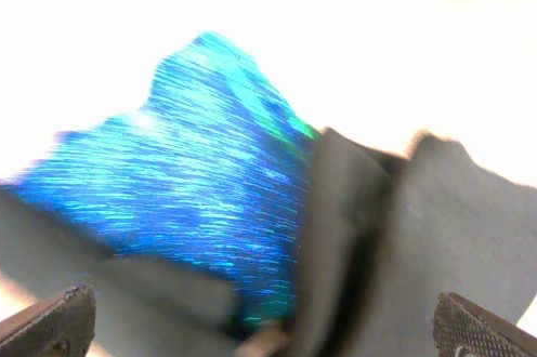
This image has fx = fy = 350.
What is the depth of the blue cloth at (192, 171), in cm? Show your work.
True size ≈ 16.4 cm
Edge pixels: (147, 253), (253, 64)
Size in pixels = √((253 − 147)² + (253 − 64)²) = 217 px
Distance from the camera = focal length × true size / size in pixels = 350 × 16.4 / 217 = 26.5 cm
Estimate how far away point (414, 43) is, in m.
0.259
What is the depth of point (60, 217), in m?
0.269
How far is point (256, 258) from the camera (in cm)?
27.1
